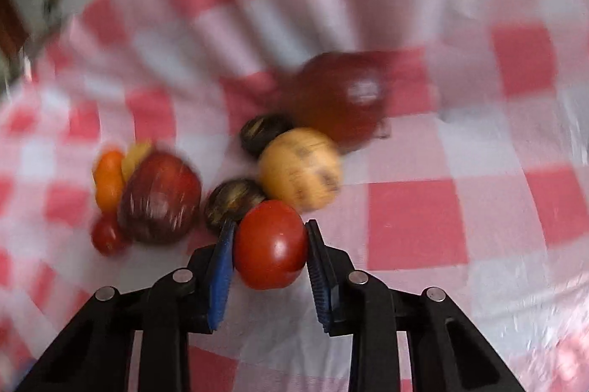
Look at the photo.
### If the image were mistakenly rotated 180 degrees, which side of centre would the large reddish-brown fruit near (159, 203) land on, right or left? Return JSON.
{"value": "right"}

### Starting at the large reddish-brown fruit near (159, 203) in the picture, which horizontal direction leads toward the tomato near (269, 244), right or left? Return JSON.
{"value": "right"}

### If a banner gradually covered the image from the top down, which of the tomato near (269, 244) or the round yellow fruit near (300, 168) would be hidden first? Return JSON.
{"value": "the round yellow fruit"}

